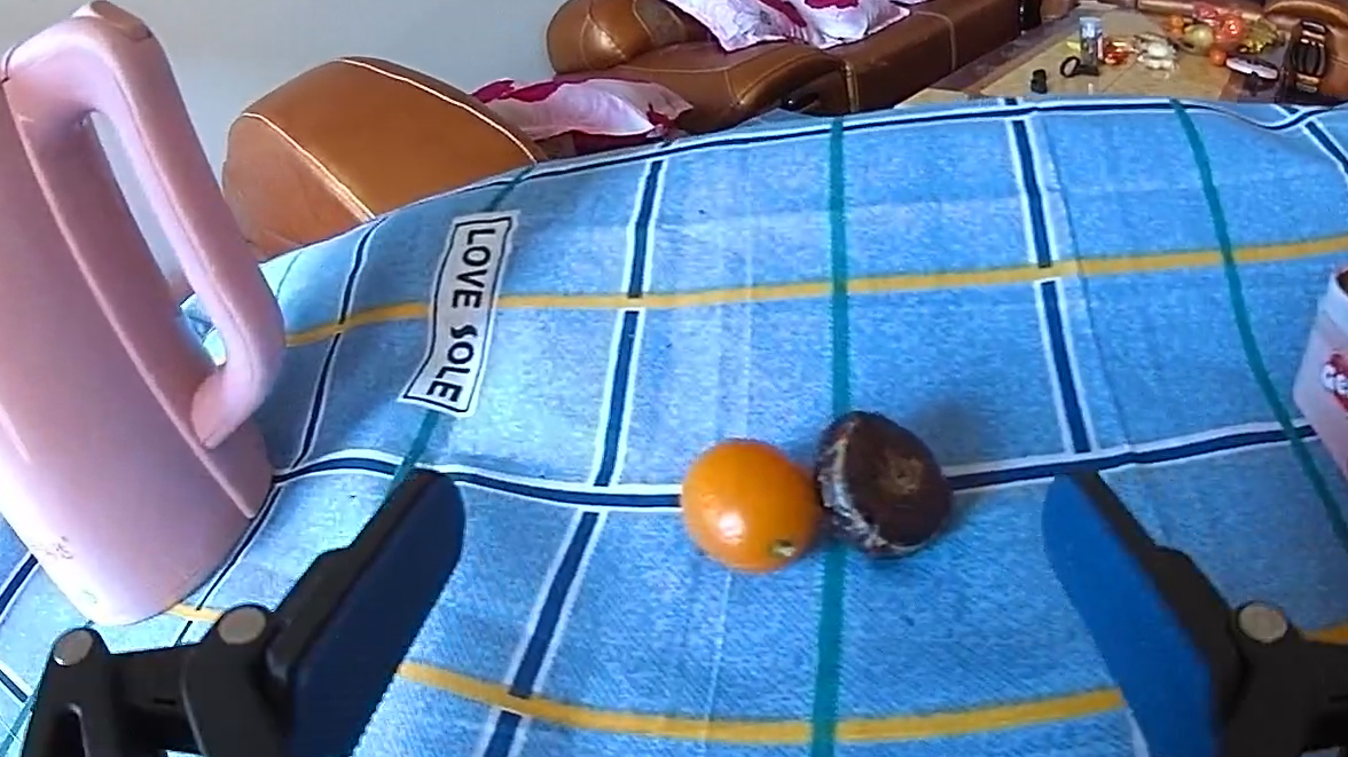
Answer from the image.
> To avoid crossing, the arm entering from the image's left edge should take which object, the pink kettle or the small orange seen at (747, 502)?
the pink kettle
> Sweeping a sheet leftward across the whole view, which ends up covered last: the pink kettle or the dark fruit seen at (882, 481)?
the pink kettle
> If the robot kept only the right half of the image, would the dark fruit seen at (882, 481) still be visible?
yes
